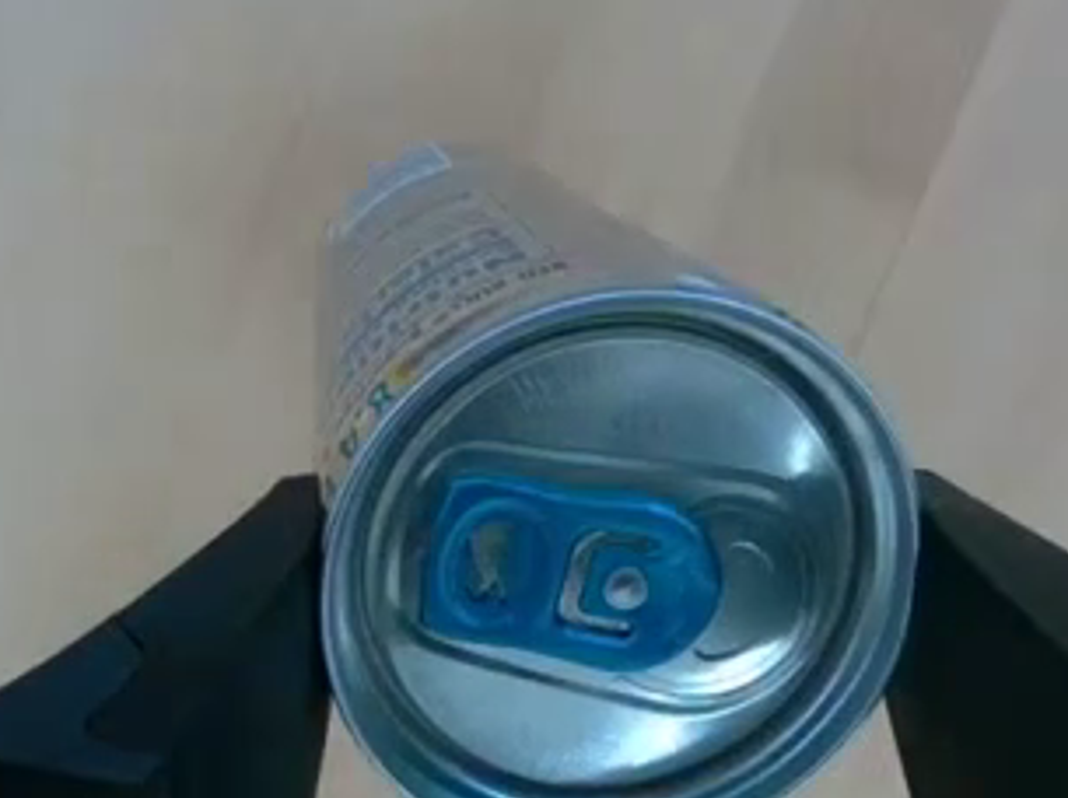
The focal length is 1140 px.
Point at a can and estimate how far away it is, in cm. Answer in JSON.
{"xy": [618, 491], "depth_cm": 9.3}
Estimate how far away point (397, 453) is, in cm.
9.0
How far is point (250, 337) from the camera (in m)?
0.254
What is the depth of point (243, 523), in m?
0.092
